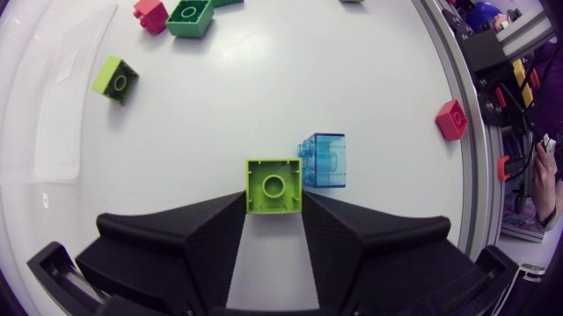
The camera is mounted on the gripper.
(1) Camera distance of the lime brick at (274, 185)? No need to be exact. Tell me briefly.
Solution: I'd estimate 11cm.
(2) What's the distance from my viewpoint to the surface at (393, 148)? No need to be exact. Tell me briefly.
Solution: 15cm or so.
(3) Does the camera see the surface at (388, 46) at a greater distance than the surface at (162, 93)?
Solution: yes
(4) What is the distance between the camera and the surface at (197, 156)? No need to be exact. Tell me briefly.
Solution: Looks like 13cm.
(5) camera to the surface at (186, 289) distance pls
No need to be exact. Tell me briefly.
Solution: Close to 4cm.
